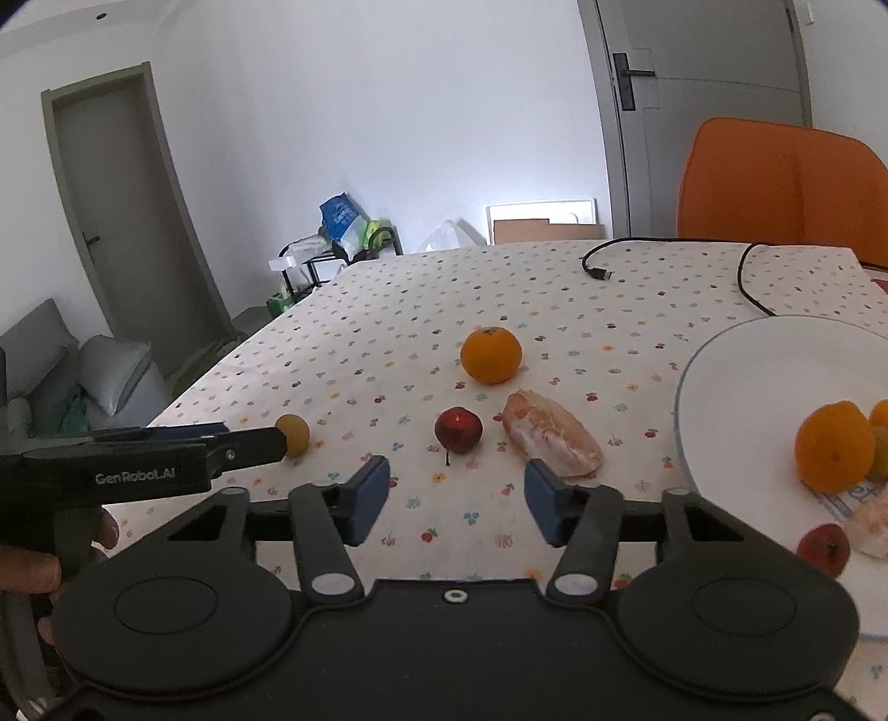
Which way could the yellowish round fruit near <297, 431> slide in the image and risk hitting the orange near <492, 351>, left or right? Right
Which side of the orange near <492, 351>, left or right from the camera's view, is farther from the yellowish round fruit near <297, 431> for a hand to reach in? Right
